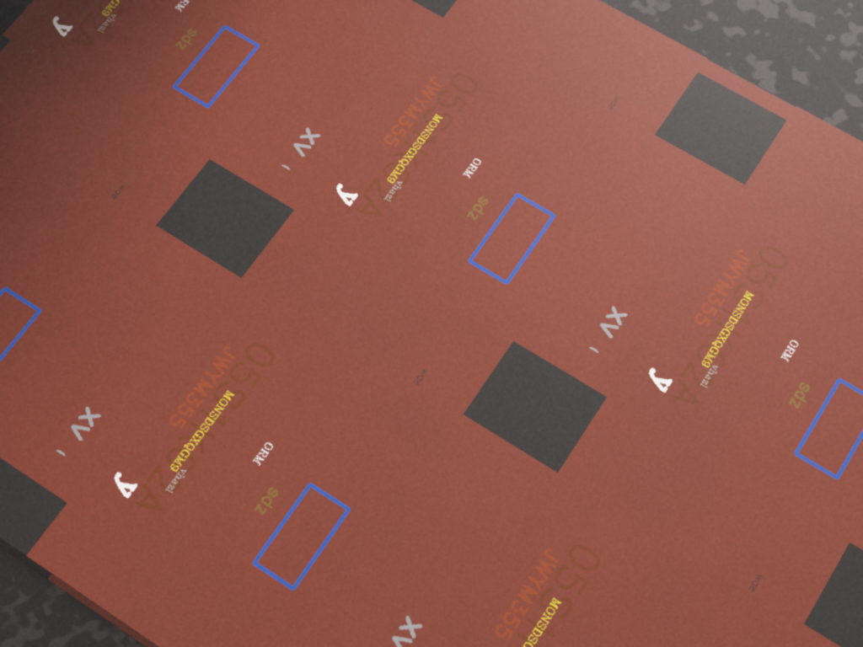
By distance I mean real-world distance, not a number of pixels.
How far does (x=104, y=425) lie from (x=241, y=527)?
0.114 feet

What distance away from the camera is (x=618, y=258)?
1.049 ft

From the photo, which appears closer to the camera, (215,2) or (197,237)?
(197,237)

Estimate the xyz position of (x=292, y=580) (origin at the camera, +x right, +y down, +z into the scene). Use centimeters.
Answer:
(-2.6, 4.9, 29.3)

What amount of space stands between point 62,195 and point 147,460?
62mm

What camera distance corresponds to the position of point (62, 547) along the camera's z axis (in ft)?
0.968

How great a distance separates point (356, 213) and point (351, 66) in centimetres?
3.6

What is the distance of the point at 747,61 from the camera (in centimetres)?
36.2

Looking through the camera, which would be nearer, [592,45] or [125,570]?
[125,570]

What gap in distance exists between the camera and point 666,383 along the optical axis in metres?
0.309

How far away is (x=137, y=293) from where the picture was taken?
0.316m

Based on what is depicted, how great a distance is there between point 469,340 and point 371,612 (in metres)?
0.059

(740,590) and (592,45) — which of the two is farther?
(592,45)

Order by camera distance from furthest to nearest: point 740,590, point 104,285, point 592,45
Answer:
point 592,45 → point 104,285 → point 740,590

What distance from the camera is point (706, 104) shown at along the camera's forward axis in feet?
1.097

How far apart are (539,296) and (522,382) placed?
0.064ft

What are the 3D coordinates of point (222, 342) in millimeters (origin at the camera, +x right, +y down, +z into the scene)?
(-42, 4, 312)

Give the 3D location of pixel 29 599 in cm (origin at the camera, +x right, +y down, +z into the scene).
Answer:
(-8.1, 5.5, 31.1)

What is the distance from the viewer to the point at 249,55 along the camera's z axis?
1.110 feet

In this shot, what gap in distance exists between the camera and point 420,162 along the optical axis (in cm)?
32.8

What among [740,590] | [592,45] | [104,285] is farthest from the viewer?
[592,45]

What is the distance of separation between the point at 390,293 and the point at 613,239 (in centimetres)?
4.8

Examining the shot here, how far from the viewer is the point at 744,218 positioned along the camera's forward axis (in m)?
0.324
